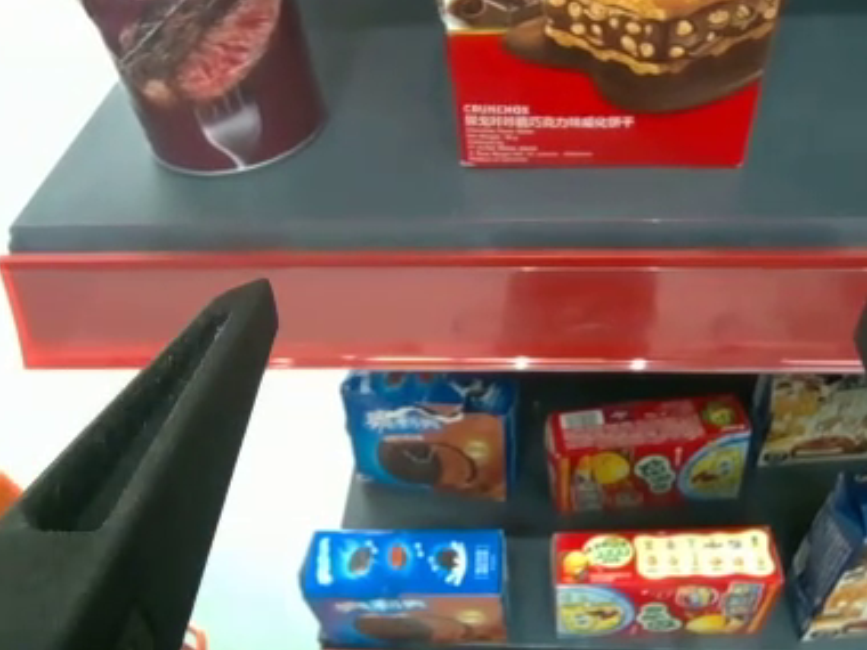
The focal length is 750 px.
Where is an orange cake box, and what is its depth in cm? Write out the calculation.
Pixel: (660, 582)
Opposite edges: (555, 583), (781, 579)
Size in the image = sqrt((781 - 555)^2 + (583 - 579)^2) = 226 px
Real size ≈ 14.9 cm
Depth = focal length * real size / size in the image = 750 * 14.9 / 226 = 49.4 cm
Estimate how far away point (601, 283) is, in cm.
23.4
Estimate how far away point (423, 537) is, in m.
0.511
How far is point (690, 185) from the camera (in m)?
0.244
